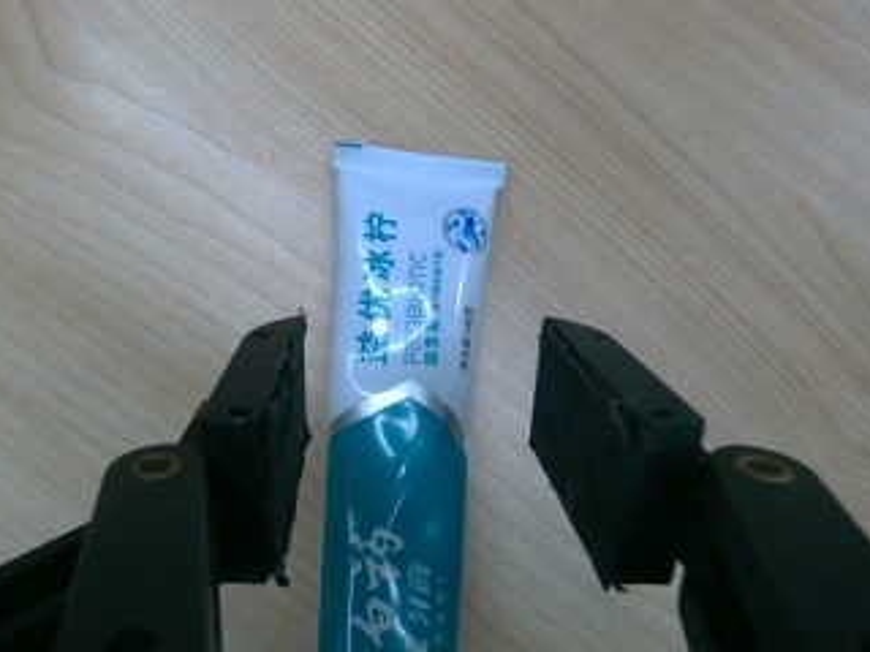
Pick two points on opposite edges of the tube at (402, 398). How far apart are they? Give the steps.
Real size ≈ 3.5 cm
Endpoints: (329, 396), (470, 401)
Apparent size = √((470 − 329)² + (401 − 396)²) = 141 px
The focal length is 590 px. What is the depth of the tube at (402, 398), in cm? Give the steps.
Depth = focal length × real size / apparent size = 590 × 3.5 / 141 = 14.6 cm
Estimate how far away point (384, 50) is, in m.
0.170
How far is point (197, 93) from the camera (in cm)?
16.7
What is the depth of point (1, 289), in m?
0.158
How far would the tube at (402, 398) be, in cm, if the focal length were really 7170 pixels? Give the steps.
Depth = focal length × real size / apparent size = 7170 × 3.5 / 141 = 178.0 cm
